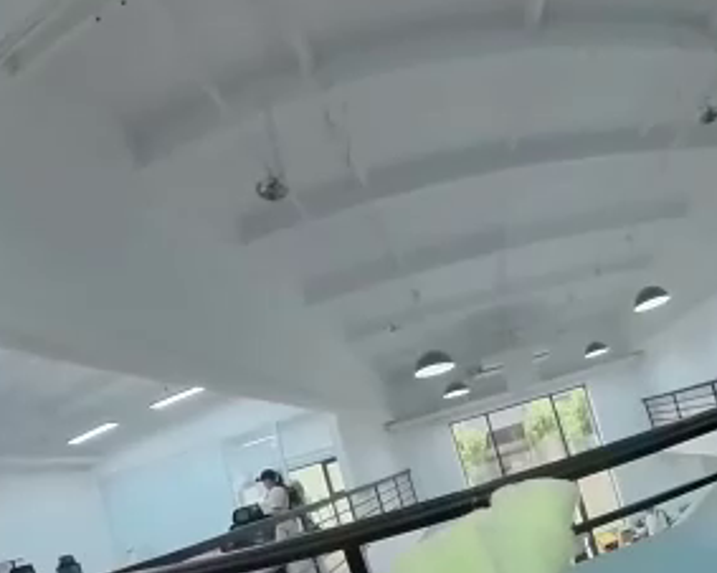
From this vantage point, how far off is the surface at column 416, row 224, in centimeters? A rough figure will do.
476 cm.
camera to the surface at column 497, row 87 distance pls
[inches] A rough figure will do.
123 in.
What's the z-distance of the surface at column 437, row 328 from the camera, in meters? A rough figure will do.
6.62 m.
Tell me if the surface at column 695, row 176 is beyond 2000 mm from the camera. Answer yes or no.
Yes.
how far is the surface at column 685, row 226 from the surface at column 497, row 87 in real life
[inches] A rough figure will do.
160 in.
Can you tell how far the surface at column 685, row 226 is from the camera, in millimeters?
4506 mm.
